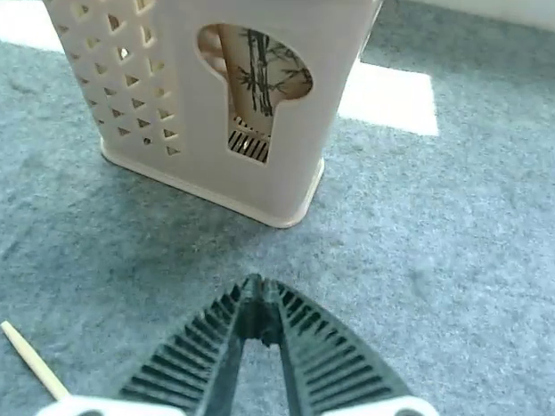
Comparing the spot at 6,167 and the spot at 411,22, the smaller distance from the camera belongs to the spot at 6,167.
Seen from the camera, the spot at 337,137 lies at a depth of 0.305 m.
The spot at 337,137 lies at a distance from the spot at 85,333 of about 0.209 m.
